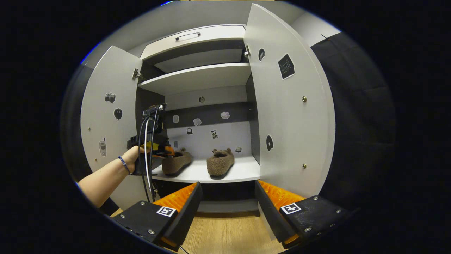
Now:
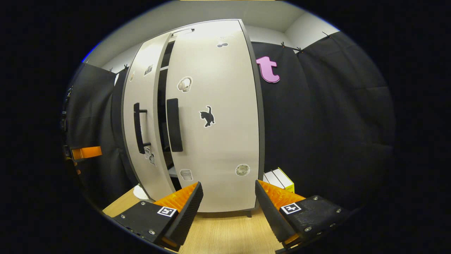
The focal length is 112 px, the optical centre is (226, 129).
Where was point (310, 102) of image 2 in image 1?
hidden
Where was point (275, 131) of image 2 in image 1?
hidden
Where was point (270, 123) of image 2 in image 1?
hidden
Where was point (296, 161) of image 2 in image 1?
hidden
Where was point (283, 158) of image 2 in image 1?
hidden
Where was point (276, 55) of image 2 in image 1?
hidden
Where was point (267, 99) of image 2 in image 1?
hidden
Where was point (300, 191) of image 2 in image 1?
hidden
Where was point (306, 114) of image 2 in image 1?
hidden
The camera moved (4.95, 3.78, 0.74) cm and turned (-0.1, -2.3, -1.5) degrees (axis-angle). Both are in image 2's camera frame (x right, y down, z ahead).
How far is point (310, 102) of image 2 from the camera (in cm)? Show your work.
Same point in image 1: hidden, so can't triangulate
Depth ≈ 70.0 cm
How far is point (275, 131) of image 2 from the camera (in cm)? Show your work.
Same point in image 1: hidden, so can't triangulate
Depth ≈ 77.4 cm
